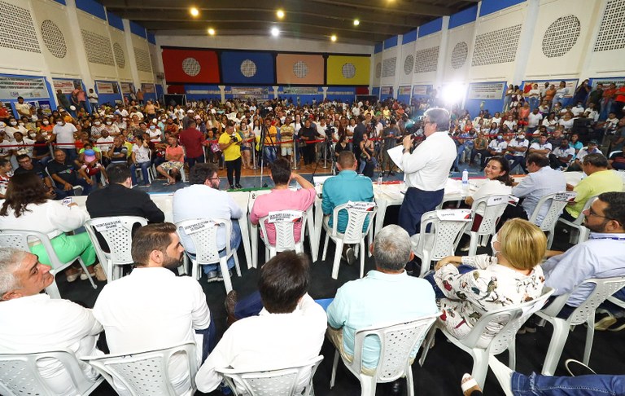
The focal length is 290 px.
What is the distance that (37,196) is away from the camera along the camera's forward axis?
2.48 m

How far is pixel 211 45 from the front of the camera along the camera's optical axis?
19906 millimetres

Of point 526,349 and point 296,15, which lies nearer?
point 526,349

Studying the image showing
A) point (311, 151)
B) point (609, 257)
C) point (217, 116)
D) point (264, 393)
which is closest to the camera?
point (264, 393)

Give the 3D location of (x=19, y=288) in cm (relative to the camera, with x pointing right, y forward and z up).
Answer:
(-150, 147, -46)

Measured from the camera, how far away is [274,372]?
1.15 metres

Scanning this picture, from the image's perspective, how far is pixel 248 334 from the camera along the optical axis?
1234 millimetres

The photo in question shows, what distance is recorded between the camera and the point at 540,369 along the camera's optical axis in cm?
216

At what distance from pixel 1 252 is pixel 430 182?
3235 millimetres

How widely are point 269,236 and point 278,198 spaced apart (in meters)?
0.42

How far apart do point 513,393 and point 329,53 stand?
23642 millimetres

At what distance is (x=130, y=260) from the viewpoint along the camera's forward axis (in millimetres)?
2711

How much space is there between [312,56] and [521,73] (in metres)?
14.8

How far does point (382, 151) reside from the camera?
24.8 ft

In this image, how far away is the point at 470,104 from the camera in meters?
13.1

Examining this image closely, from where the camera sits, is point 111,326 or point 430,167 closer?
point 111,326

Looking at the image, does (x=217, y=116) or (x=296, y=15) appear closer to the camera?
(x=217, y=116)

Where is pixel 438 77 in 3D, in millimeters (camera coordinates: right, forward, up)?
(6551, 14938, 6297)

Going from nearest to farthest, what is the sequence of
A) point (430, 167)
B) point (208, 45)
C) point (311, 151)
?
point (430, 167), point (311, 151), point (208, 45)

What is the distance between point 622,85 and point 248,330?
11.1 metres

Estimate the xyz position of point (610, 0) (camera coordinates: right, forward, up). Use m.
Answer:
(8.06, 7.75, 5.34)

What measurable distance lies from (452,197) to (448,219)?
1.13 m

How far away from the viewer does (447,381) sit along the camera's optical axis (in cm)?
206
